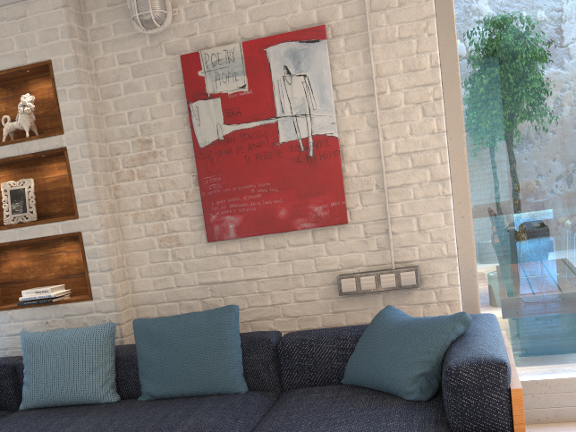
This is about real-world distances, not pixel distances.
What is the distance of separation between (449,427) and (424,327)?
51cm

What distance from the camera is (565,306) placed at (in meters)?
3.91

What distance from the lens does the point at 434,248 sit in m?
3.93

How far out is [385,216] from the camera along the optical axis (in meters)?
3.97

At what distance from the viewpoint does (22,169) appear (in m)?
4.37

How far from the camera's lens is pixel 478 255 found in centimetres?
398

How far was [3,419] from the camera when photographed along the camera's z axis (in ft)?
11.8

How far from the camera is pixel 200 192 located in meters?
4.13

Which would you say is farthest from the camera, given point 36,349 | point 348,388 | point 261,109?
point 261,109

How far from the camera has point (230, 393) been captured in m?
3.51

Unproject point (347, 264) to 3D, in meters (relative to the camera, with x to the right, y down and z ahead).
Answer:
(0.30, 0.25, 4.02)

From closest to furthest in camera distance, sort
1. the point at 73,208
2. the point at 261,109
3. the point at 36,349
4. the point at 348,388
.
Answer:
the point at 348,388 < the point at 36,349 < the point at 261,109 < the point at 73,208

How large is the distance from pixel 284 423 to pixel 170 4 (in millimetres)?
2243

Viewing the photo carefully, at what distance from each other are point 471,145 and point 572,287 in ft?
2.78

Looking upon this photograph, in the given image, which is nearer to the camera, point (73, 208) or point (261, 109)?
point (261, 109)

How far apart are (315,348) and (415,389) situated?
0.68 metres

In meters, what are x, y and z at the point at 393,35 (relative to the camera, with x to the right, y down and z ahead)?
(0.49, -0.83, 3.93)

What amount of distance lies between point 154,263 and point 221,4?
4.43 feet

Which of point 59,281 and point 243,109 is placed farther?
point 59,281

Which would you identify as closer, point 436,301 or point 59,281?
point 436,301

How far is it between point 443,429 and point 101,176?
2314mm

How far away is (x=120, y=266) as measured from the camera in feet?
13.8

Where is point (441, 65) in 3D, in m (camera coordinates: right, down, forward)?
(0.72, -0.69, 3.93)
